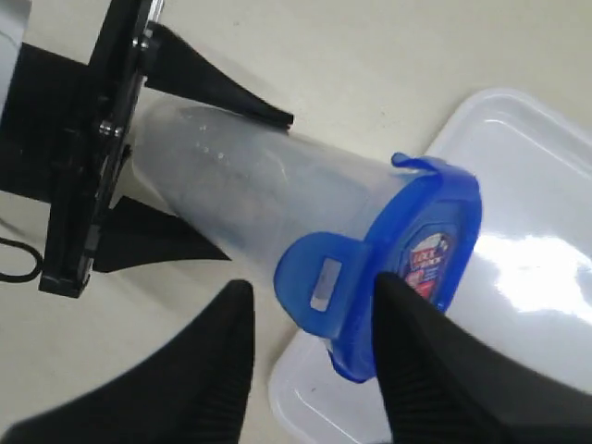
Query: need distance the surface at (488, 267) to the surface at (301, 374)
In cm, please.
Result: 13.8 centimetres
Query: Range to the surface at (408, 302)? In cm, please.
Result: Looks like 9.7 centimetres.
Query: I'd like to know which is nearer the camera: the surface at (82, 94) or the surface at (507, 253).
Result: The surface at (82, 94) is nearer.
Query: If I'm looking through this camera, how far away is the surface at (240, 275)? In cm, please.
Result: It's about 30.4 centimetres away.
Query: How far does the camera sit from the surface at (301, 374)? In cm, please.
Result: The surface at (301, 374) sits about 29.7 centimetres away.
